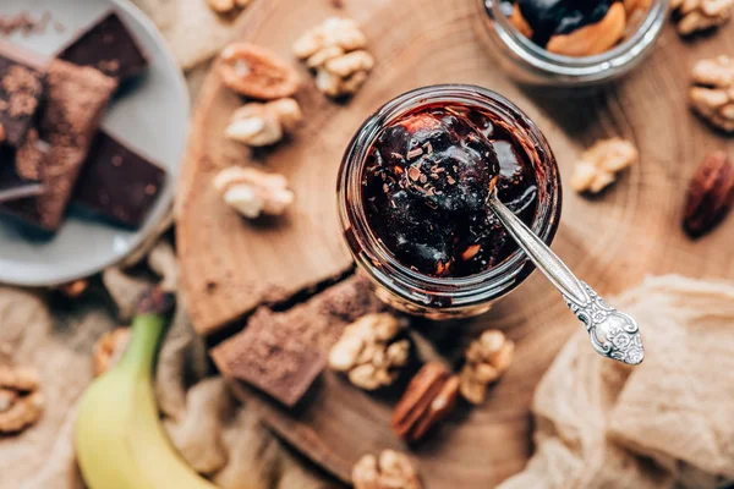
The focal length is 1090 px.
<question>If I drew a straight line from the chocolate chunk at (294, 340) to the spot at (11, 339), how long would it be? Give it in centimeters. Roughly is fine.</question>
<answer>Approximately 19 centimeters</answer>
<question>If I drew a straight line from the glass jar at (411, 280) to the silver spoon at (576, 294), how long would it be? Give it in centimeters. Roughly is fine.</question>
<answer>Approximately 6 centimeters</answer>
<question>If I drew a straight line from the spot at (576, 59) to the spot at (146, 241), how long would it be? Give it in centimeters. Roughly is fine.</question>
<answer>Approximately 25 centimeters</answer>
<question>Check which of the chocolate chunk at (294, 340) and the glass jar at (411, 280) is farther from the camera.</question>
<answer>The chocolate chunk</answer>
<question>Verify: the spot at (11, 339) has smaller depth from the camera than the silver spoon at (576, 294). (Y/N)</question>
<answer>N</answer>
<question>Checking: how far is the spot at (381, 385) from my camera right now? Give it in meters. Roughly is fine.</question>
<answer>Approximately 0.47 meters</answer>
